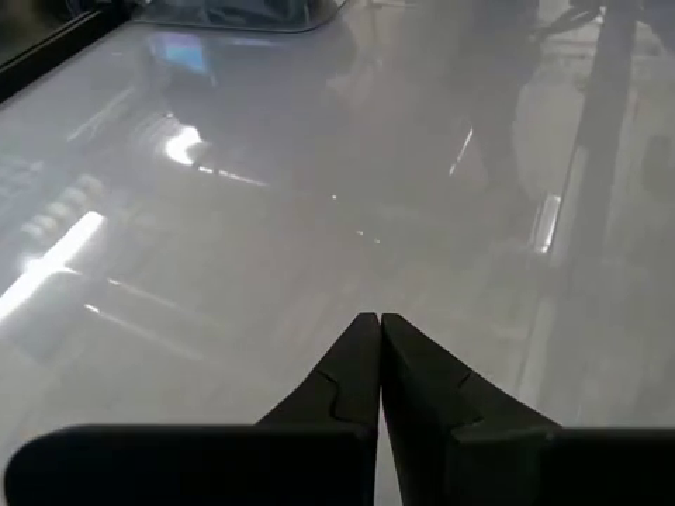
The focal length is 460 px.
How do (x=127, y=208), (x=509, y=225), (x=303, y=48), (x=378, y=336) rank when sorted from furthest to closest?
1. (x=303, y=48)
2. (x=127, y=208)
3. (x=509, y=225)
4. (x=378, y=336)

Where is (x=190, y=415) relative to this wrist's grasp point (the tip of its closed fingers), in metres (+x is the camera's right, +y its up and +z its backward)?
(-0.073, -0.048, -0.082)

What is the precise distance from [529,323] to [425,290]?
0.158 ft

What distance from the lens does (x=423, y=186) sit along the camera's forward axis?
265 mm

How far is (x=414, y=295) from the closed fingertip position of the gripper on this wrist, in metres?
0.110

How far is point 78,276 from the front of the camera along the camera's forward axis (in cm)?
25.4

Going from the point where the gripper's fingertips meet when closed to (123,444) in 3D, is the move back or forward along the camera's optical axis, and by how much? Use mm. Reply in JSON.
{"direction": "back", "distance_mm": 75}

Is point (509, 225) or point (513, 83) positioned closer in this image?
point (509, 225)

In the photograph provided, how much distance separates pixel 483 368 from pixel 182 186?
21.4 cm

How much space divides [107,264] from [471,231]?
202 mm

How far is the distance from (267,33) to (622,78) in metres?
0.297

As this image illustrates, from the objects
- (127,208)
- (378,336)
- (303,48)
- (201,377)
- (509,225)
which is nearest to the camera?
(378,336)

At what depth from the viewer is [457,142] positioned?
287 millimetres

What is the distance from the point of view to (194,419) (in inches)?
7.48

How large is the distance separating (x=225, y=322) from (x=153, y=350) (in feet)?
0.116

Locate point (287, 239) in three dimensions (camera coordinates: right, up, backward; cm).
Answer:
(-2.7, 0.7, -25.1)

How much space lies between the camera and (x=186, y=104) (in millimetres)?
363

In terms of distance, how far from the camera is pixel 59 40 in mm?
456

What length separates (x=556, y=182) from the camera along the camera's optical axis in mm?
253

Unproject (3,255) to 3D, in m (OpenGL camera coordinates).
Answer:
(-0.203, -0.001, -0.275)

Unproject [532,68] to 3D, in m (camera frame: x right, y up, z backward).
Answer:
(0.143, 0.135, -0.332)

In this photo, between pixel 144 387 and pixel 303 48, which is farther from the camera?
pixel 303 48

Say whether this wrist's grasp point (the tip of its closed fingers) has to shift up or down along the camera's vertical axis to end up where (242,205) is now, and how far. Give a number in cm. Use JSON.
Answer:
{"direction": "up", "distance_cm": 4.8}

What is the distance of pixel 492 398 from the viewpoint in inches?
2.58

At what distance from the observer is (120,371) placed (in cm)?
21.0

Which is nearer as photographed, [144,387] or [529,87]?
[144,387]

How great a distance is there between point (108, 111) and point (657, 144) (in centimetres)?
39.4
